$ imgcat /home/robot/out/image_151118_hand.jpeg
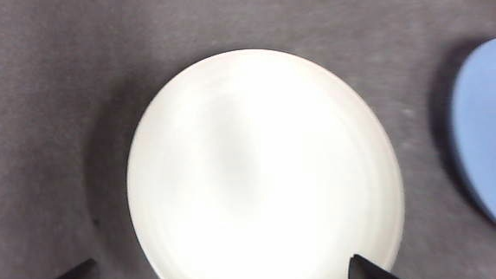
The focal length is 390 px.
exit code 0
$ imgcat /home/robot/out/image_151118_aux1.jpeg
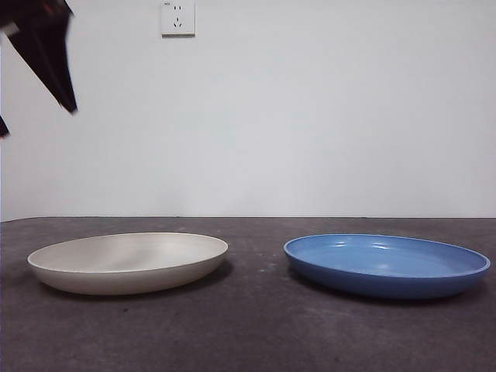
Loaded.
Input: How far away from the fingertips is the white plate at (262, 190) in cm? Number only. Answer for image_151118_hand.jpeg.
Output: 17.8
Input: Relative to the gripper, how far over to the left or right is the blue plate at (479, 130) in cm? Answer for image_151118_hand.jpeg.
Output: 22.7 right
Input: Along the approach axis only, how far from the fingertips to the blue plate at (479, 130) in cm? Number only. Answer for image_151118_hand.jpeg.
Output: 24.1
